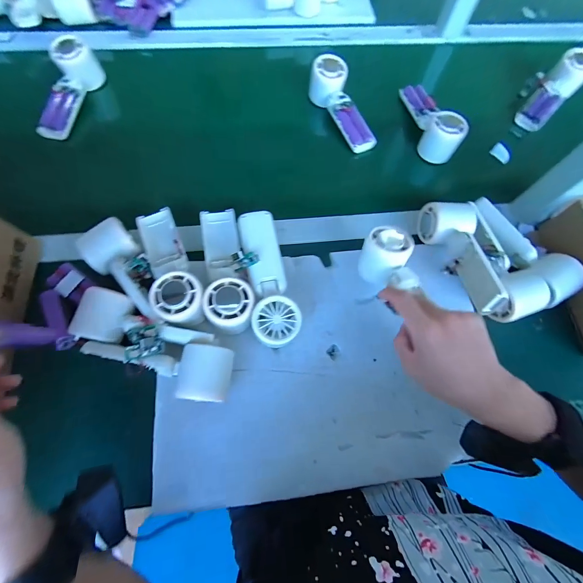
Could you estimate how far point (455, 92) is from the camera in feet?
2.13

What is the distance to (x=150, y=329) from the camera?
1.028 feet

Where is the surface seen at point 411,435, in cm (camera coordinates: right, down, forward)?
(13.8, 16.5, 33.6)

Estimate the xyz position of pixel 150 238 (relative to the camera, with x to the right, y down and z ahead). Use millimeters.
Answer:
(-181, -68, 375)

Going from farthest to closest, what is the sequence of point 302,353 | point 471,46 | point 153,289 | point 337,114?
point 471,46 → point 337,114 → point 302,353 → point 153,289

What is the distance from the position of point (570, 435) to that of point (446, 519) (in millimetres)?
128

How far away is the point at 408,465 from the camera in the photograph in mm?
325

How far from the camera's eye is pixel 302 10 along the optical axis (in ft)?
1.93

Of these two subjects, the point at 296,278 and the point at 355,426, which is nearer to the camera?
the point at 355,426

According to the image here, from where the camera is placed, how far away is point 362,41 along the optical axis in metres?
0.61

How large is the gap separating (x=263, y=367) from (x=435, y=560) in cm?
22.8

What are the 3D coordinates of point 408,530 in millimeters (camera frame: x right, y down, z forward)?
(105, 215, 262)

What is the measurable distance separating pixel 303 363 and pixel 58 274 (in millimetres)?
333

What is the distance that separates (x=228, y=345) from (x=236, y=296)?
0.07 metres

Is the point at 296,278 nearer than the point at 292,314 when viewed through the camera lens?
No

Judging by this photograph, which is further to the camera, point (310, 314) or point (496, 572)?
point (310, 314)

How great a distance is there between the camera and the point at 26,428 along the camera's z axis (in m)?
0.35

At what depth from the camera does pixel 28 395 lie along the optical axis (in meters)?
0.36

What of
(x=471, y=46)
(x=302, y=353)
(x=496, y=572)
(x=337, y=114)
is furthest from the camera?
(x=471, y=46)

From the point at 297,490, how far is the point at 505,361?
32.9 cm

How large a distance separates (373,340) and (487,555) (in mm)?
208

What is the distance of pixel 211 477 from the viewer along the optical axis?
0.32 metres

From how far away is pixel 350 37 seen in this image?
0.60m
